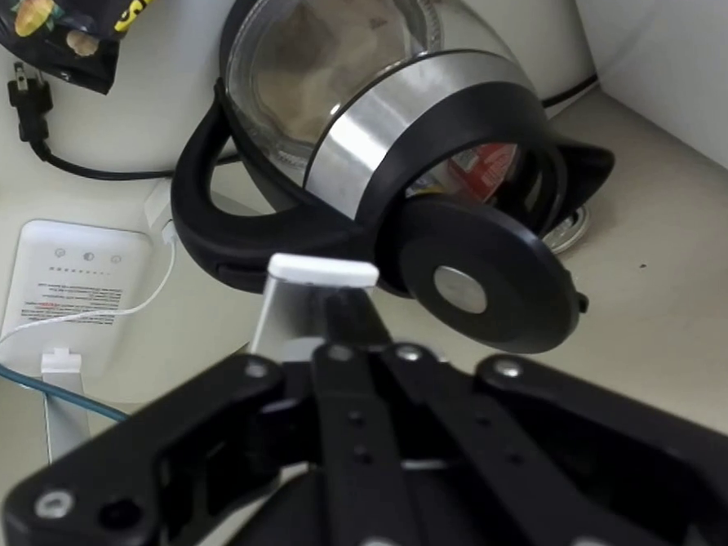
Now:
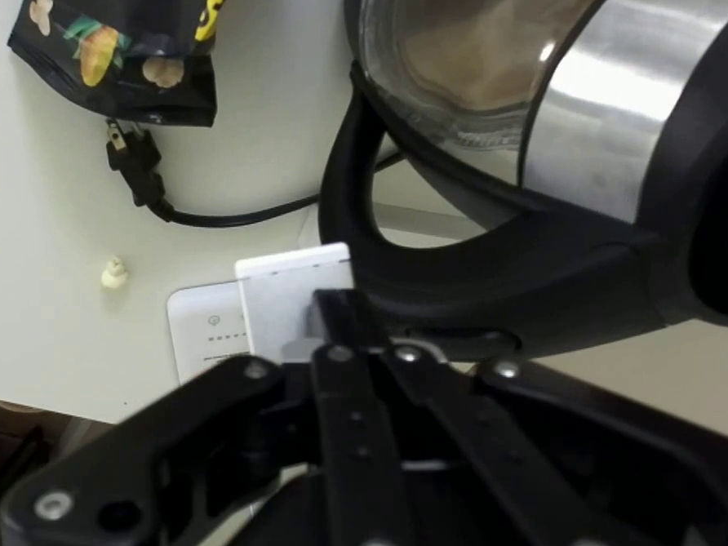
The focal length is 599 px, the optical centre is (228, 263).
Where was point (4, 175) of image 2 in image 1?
out of view
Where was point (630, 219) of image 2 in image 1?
[352, 217]
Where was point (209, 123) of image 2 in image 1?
[104, 92]
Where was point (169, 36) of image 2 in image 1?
[93, 19]
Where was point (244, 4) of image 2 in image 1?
[149, 10]
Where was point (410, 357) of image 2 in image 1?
on the gripper
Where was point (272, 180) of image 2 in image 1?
[136, 150]
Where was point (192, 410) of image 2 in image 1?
on the gripper
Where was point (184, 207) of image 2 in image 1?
[60, 153]
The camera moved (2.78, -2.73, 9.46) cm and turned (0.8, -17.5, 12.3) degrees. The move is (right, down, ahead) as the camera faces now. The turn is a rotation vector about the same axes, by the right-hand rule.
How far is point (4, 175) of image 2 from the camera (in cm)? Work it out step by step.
Match in image 1: out of view, so can't triangulate
Depth by eye ≈ 34.6 cm
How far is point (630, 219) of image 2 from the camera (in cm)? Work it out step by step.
Match in image 1: (352, 217)
Lens distortion: small
With the camera's turn undone = (352, 217) rotated by (-0.8, 17.5, -12.3) degrees = (547, 171)
Disparity in x = 547 - 630 = -83 px
Pixels from centre = 547 - 228 = 319 px
Depth = (focal length × move right - pixels from centre × move ahead) / disparity = (599 × 2.78 - 319 × 9.46) / (-83) = (1665.22 - 3017.74) / (-83) = -1352.52 / (-83) = 16.3 cm
